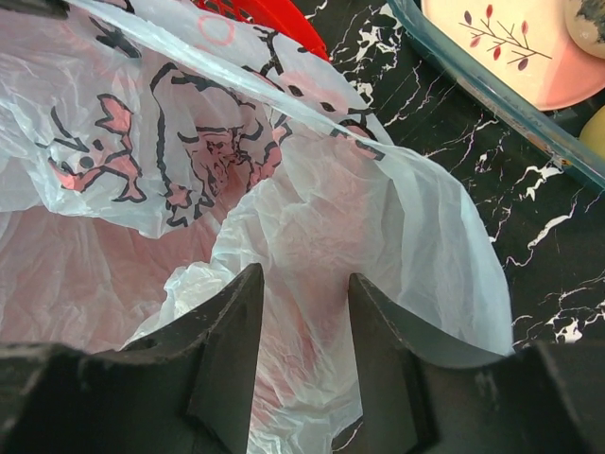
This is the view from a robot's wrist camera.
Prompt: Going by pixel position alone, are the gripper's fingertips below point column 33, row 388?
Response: No.

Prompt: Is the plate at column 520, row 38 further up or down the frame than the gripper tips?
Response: In the frame, the plate at column 520, row 38 appears further up.

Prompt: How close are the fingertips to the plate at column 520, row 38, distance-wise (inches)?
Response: I'd put it at 14 inches.

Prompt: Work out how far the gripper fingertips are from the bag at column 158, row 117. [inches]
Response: approx 5 inches

